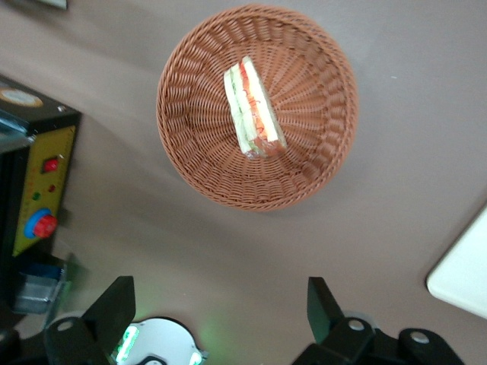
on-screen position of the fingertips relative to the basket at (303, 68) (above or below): below
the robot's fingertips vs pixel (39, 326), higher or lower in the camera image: higher
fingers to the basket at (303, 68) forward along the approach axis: 30.7 centimetres
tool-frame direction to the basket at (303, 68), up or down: up
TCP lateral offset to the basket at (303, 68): right: 10.0 centimetres
